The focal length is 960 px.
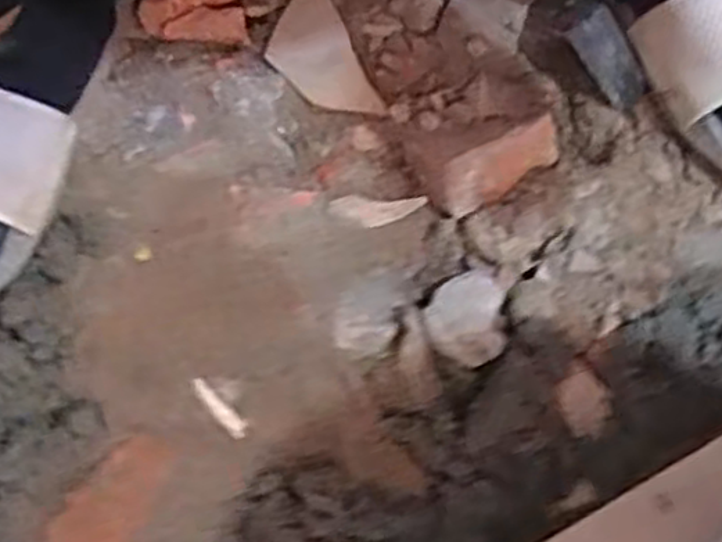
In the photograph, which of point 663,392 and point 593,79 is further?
point 593,79

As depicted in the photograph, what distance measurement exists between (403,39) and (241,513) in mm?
318

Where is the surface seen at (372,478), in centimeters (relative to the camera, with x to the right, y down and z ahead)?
(0.6, 11.6, 55.0)

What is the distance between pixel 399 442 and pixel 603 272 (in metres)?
0.161

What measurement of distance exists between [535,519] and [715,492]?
97mm

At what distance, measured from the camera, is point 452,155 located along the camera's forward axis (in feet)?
1.968

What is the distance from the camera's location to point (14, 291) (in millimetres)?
582

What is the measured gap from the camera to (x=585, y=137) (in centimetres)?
63.2

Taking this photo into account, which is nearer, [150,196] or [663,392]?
[663,392]

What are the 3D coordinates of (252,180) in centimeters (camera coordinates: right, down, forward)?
(-6.9, -5.8, 61.4)

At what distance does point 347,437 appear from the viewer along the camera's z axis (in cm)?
55.9

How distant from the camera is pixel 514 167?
1.989 feet

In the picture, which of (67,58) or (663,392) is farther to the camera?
(67,58)

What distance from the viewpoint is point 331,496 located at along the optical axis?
1.796 feet

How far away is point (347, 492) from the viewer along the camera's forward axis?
548 millimetres

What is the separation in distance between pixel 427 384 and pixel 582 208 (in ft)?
0.489

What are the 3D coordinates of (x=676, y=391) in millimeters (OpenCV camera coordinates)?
(180, 68, 549)

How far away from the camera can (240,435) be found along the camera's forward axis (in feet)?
1.879

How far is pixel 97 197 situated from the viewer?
2.027ft

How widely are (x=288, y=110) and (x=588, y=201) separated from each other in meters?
0.206

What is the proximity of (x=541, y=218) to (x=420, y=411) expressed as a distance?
0.465ft
